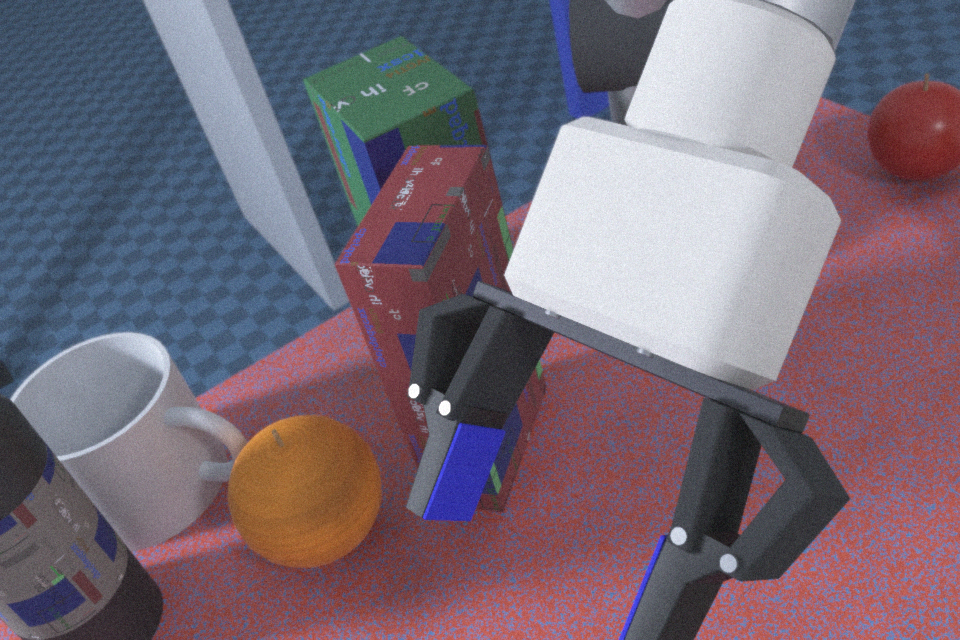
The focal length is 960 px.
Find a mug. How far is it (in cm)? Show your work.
Pixel: (146, 456)
Edge pixels: (71, 347), (202, 512)
Span in the image = sqrt((202 - 71)**2 + (512 - 347)**2) = 211 px
Real span ~ 11.6 cm
Distance from the camera = focal length * real span / span in the image = 960 * 11.6 / 211 = 52.8 cm
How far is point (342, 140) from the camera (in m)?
0.51
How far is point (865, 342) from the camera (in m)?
0.51
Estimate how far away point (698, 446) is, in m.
0.25
